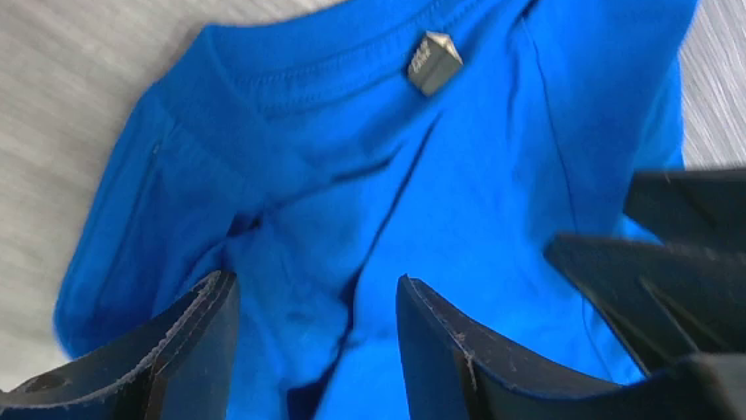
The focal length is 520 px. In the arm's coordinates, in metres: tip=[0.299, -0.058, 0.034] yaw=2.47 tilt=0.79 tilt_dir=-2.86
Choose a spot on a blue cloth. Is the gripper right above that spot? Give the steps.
Blue cloth: at (287, 160)
Spot straight below the gripper: (299, 279)
Offset right in the picture ≈ -0.002 m
Offset up in the picture ≈ 0.037 m
Picture right, in the arm's axes = (cos(yaw), sin(yaw)) = (cos(2.47), sin(2.47)) = (-0.783, 0.622)
Picture up, in the arm's axes = (-sin(yaw), cos(yaw)) = (-0.622, -0.783)
Move = offset right × picture right + offset up × picture up = -0.002 × (-0.783, 0.622) + 0.037 × (-0.622, -0.783) = (-0.021, -0.030) m
Goal = tip + move = (0.299, -0.058) + (-0.021, -0.030) = (0.278, -0.088) m
Length of the move = √((-0.021)² + (-0.030)²) = 0.037 m
Lined up (within 0.02 m)? 0.037 ≥ 0.02, so no
